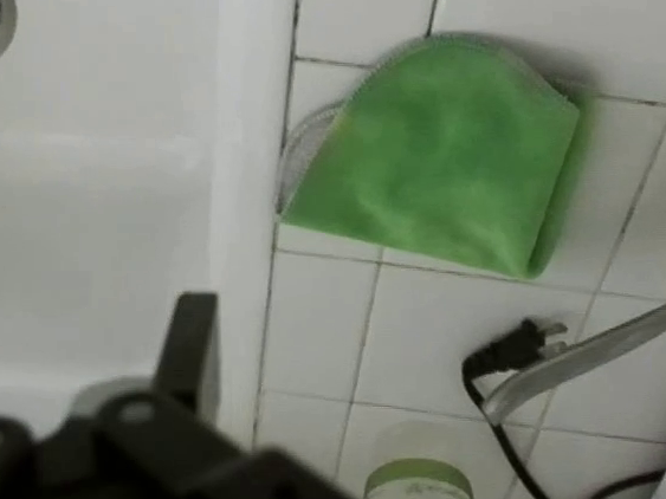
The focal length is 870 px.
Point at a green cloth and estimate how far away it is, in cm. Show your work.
Location: (443, 168)
Opposite edges: (335, 120), (576, 177)
Apparent size = sqrt((576 - 335)^2 + (177 - 120)^2) = 248 px
True size ≈ 10.8 cm
Depth = focal length * true size / apparent size = 870 * 10.8 / 248 = 37.9 cm
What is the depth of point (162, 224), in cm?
62.7
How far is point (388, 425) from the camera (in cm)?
52.0
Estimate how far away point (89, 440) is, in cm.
11.3
